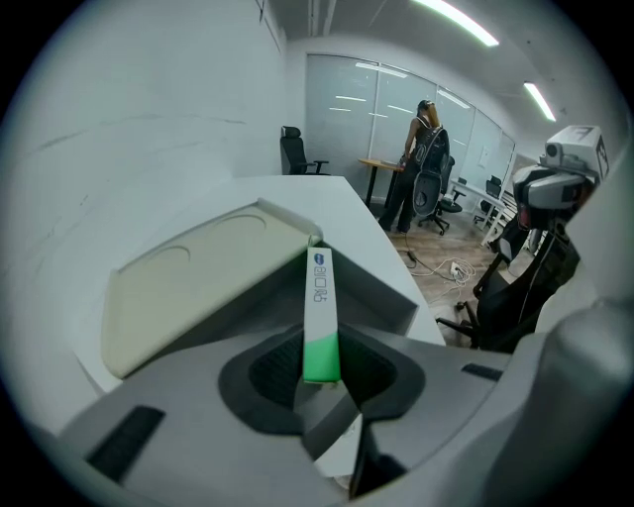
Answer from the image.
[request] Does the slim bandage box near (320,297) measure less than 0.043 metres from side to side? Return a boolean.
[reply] true
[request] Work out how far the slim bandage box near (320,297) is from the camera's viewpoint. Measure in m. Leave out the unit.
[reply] 0.111
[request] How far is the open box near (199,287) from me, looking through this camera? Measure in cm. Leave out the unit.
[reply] 9.9
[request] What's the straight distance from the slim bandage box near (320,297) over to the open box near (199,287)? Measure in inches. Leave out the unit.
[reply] 3.8
